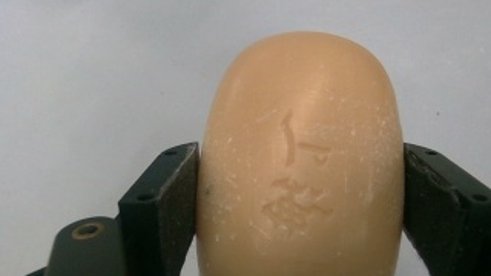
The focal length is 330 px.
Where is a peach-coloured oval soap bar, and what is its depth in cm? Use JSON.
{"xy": [299, 187], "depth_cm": 7.9}
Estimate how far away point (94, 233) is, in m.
0.072
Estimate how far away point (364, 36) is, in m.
0.181
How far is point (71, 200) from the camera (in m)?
0.173
